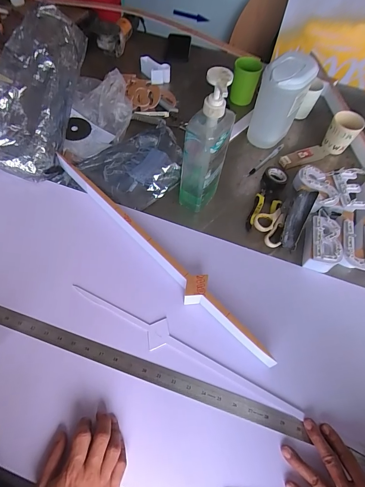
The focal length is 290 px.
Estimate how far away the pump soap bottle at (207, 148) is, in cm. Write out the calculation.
Opposite edges: (225, 67), (187, 207)
Physical size ≈ 27.3 cm
Apparent size = √((225 − 187)² + (207 − 67)²) = 145 px
Distance from the camera = focal length × physical size / apparent size = 290 × 27.3 / 145 = 54.6 cm
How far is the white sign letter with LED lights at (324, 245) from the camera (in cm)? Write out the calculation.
Opposite edges: (326, 213), (320, 273)
Physical size ≈ 12.3 cm
Apparent size = √((326 − 320)² + (273 − 213)²) = 60 px
Distance from the camera = focal length × physical size / apparent size = 290 × 12.3 / 60 = 59.5 cm
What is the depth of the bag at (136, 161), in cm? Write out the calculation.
Opposite edges: (85, 176), (172, 132)
Physical size ≈ 22.3 cm
Apparent size = √((172 − 85)² + (176 − 132)²) = 97 px
Distance from the camera = focal length × physical size / apparent size = 290 × 22.3 / 97 = 66.7 cm
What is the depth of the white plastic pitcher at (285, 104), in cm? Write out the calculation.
Opposite edges: (301, 52), (252, 145)
Physical size ≈ 25.8 cm
Apparent size = √((301 − 252)² + (145 − 52)²) = 105 px
Distance from the camera = focal length × physical size / apparent size = 290 × 25.8 / 105 = 71.3 cm
